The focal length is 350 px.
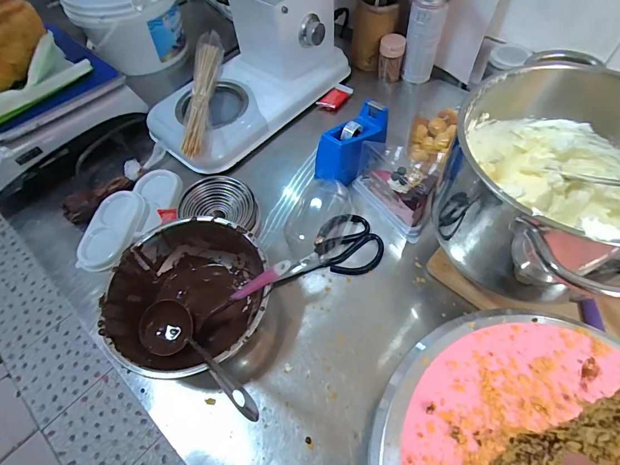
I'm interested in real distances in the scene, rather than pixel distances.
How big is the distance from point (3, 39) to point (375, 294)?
28.68 inches

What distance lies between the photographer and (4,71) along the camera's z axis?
606 millimetres

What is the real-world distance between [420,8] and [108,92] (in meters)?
0.580

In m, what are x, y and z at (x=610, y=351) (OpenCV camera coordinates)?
(0.278, 0.110, 0.328)

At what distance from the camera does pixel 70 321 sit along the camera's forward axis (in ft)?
4.320

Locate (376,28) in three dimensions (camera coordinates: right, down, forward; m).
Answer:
(0.134, -0.411, 0.713)

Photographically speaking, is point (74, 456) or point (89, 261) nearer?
point (89, 261)

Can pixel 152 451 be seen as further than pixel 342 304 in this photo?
Yes

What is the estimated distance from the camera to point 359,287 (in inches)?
20.25

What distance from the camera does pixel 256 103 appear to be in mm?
681

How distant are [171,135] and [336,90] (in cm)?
34.2

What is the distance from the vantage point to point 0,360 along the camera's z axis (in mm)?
1226

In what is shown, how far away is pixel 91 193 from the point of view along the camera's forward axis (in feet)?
1.961

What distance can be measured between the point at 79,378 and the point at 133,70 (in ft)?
3.362

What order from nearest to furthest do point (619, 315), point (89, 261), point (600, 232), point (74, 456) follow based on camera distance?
point (600, 232)
point (619, 315)
point (89, 261)
point (74, 456)

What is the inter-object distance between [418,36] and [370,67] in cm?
12.5

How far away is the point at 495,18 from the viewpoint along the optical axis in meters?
0.621

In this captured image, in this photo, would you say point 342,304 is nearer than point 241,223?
Yes

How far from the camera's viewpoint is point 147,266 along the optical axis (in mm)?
499

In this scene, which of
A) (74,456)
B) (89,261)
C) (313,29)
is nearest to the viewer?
(89,261)

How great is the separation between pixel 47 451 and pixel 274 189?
1110 millimetres

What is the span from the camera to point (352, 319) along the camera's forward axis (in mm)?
488

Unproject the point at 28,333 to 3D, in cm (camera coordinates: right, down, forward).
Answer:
(-101.8, 36.5, 128.1)
